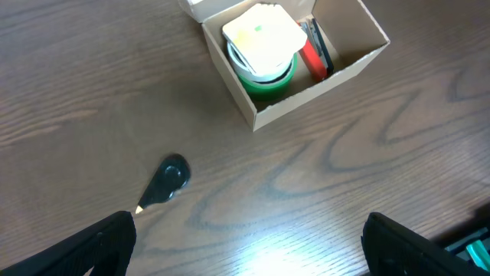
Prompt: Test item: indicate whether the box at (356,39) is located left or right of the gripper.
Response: Right.

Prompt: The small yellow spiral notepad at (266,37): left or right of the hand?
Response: Right.

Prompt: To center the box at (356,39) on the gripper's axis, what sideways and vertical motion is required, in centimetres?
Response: Right 15.4 centimetres and up 4.4 centimetres.

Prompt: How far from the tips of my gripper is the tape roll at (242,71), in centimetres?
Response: 24.8 centimetres.

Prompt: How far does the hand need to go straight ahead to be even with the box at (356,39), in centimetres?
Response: 30.2 centimetres.

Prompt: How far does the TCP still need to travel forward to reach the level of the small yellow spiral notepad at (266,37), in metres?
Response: 0.258 metres.

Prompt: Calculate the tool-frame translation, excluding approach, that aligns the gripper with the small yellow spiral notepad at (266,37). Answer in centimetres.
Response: Right 2.4 centimetres and up 5.0 centimetres.

